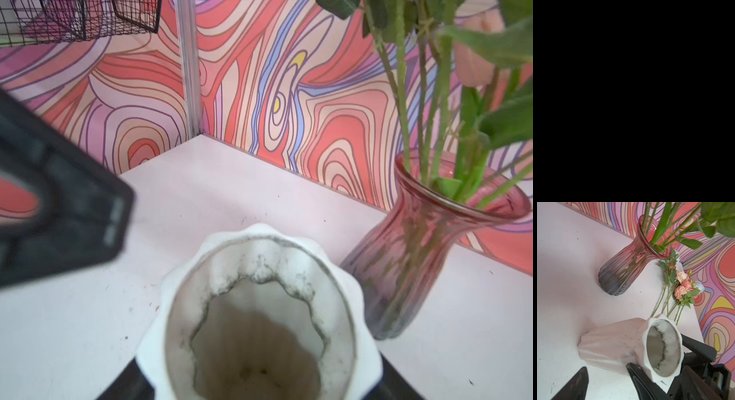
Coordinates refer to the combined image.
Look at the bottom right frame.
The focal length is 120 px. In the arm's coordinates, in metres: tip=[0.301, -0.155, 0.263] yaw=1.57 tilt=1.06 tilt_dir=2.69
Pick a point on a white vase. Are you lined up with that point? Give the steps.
White vase: pixel (615, 345)
Where the gripper would land if lowered vertically: (562, 369)
Error right in the image ≈ 0.025 m
Error up in the image ≈ 0.031 m
Image right, in the arm's axes = (cos(yaw), sin(yaw)) = (cos(1.57), sin(1.57)) = (0.001, 1.000)
Image up, in the arm's axes = (-sin(yaw), cos(yaw)) = (-1.000, 0.001)
Move = error right * image right + error up * image up = 0.025 * (0.001, 1.000) + 0.031 * (-1.000, 0.001) = (-0.031, 0.025) m
Target = tip + move = (0.301, -0.155) + (-0.031, 0.025) = (0.270, -0.130) m
Distance to move = sqrt((-0.031)^2 + 0.025^2) = 0.040 m
Lined up (within 0.02 m)? 0.040 >= 0.02, so no
